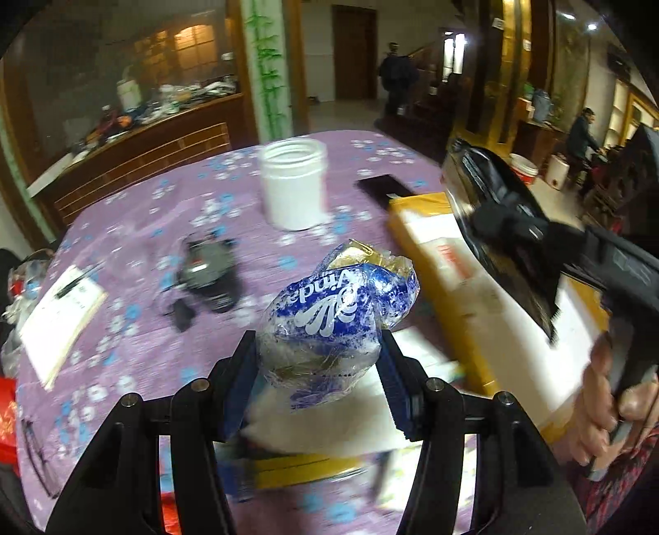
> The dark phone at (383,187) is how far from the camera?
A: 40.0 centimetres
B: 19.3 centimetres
A
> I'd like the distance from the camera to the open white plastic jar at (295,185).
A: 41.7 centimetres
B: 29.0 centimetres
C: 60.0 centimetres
B
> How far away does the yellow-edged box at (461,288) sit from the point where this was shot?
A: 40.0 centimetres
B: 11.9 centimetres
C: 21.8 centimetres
C
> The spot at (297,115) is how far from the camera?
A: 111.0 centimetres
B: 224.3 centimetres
A
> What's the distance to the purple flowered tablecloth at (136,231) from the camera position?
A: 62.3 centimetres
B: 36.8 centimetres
B
